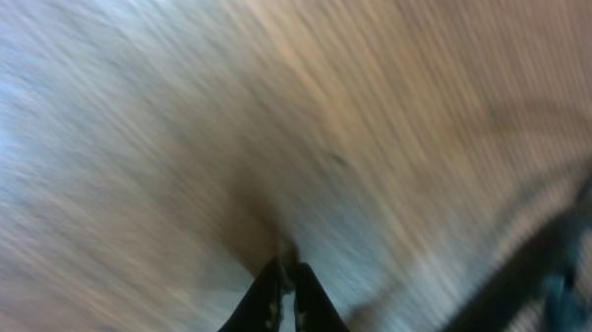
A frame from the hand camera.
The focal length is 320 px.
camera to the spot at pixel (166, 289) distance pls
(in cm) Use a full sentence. The depth of the spot at pixel (166, 289) is 9.4 cm.
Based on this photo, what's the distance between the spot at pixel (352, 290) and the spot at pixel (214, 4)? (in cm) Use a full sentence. A string stretched from the spot at pixel (352, 290) to the spot at pixel (214, 4) would measure 9.5 cm.
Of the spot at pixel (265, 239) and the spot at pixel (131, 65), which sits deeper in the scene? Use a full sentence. Looking at the spot at pixel (265, 239) and the spot at pixel (131, 65), the one further back is the spot at pixel (265, 239).
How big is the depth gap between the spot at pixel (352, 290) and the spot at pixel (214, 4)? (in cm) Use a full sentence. The depth offset of the spot at pixel (352, 290) relative to the spot at pixel (214, 4) is 3.3 cm.
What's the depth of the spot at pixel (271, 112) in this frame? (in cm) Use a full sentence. The spot at pixel (271, 112) has a depth from the camera of 8.6 cm.
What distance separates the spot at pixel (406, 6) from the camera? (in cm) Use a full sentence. From where the picture was taken, the spot at pixel (406, 6) is about 8.6 cm away.
